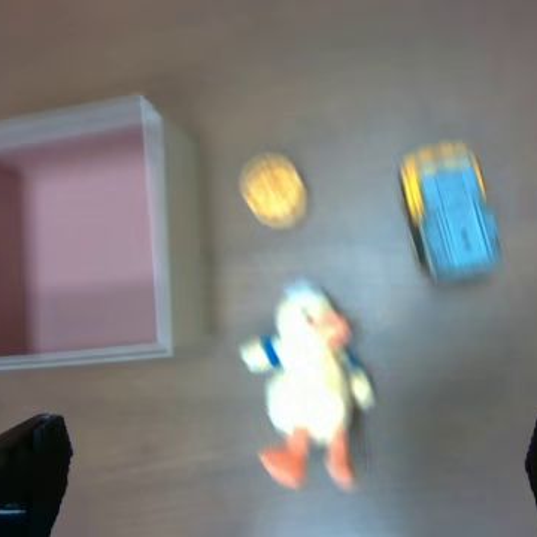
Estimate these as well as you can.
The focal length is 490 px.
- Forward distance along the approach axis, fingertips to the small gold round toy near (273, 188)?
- 33 cm.
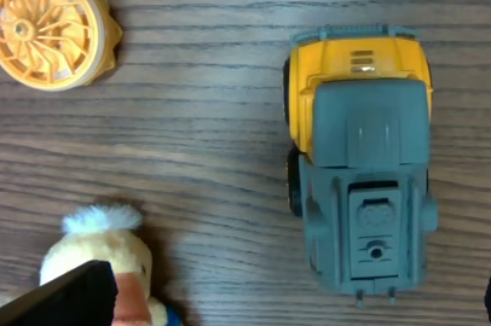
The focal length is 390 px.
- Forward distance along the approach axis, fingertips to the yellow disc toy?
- 10 cm.
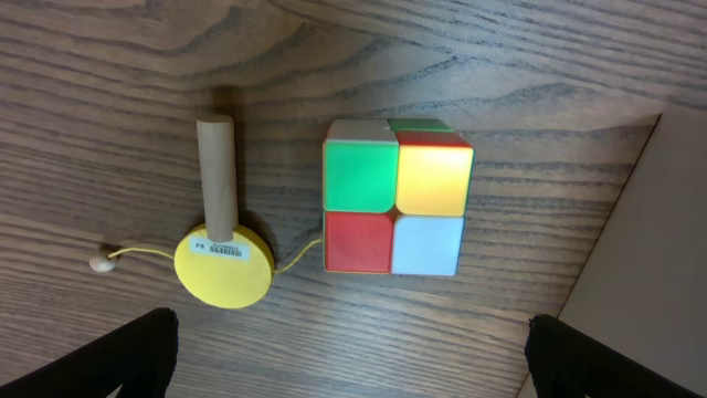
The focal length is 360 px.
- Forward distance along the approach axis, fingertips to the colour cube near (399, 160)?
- 4 cm.
